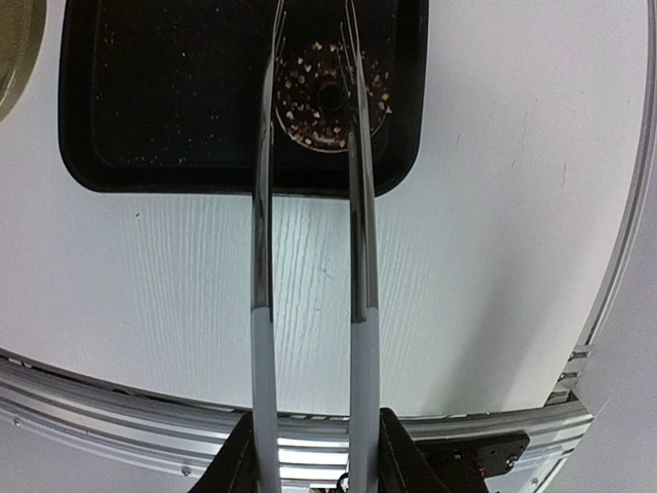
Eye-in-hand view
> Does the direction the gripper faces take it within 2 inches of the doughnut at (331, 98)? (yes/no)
no
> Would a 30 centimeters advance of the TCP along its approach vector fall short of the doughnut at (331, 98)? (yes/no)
no
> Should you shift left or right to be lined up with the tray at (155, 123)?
left
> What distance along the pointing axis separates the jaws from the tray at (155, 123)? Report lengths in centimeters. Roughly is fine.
17 centimeters
